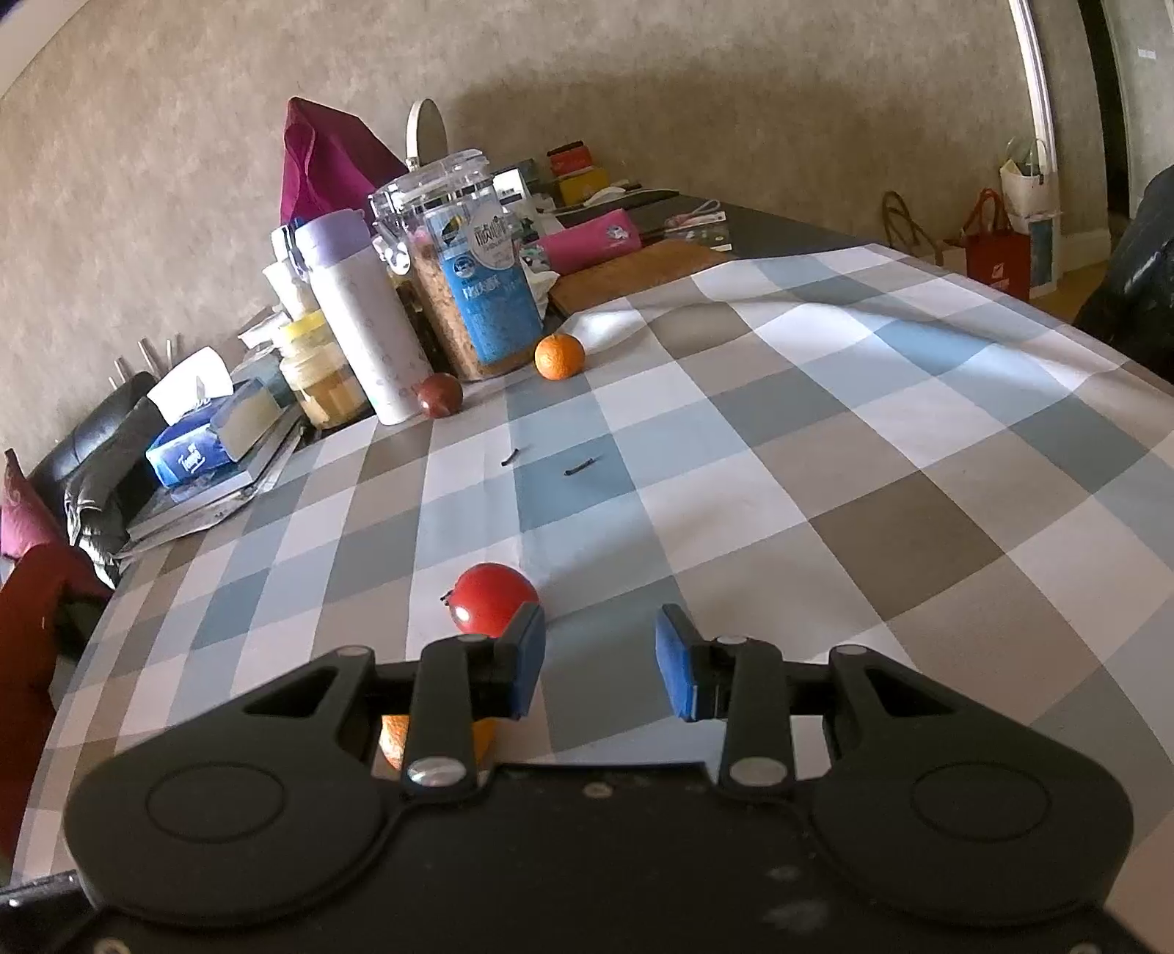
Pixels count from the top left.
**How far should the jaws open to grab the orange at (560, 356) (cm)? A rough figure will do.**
4 centimeters.

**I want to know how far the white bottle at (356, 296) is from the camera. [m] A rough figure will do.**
0.40 meters.

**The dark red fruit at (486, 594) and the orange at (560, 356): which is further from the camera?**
The orange.

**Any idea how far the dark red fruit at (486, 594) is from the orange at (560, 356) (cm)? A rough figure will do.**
24 centimeters.

